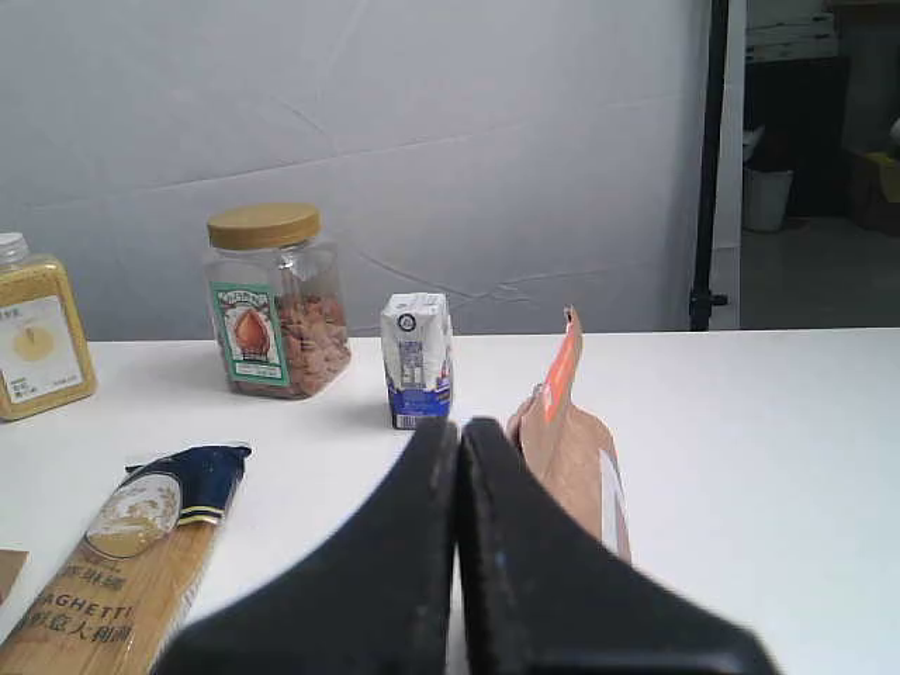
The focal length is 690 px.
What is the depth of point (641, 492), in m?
0.472
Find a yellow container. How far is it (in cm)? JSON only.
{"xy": [45, 359], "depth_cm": 63.8}
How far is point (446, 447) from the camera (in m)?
0.102
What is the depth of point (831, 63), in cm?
216.4
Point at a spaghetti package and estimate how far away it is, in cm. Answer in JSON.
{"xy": [104, 618], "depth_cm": 36.5}
